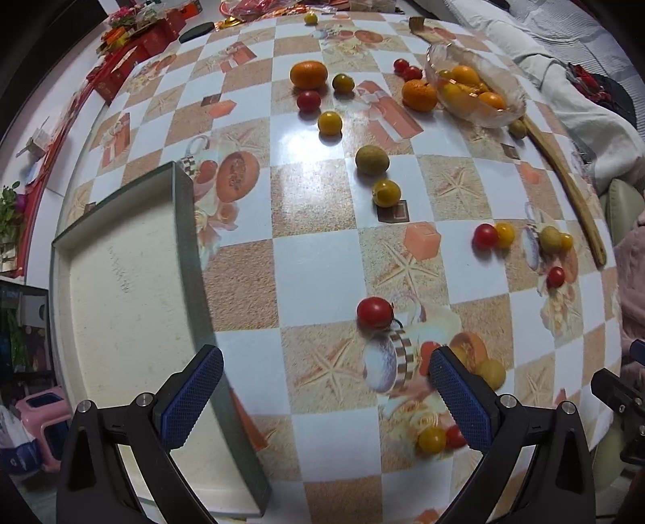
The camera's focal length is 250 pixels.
1. Where along the depth axis is the table near (322, 258), counting from the camera?
17.9 centimeters
2. How far apart are the bowl near (476, 86) and the table near (322, 258) in real space, point to point?
26.4 centimeters
3. What's the z-distance of the bowl near (476, 86) from the camera?
17.9 centimeters
